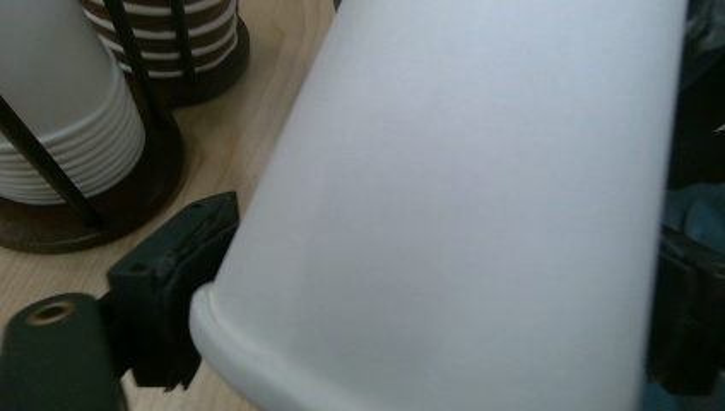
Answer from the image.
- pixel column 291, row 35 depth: 0.29 m
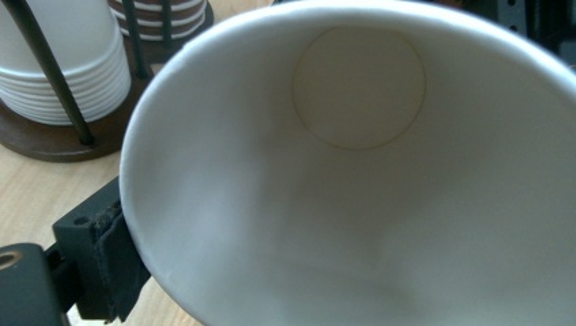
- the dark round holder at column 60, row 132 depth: 0.18 m
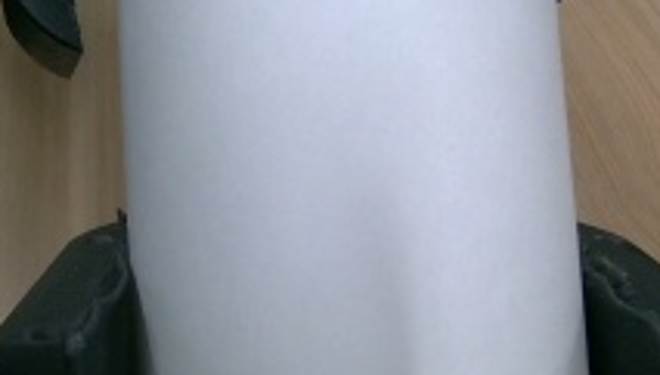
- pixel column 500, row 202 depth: 0.08 m
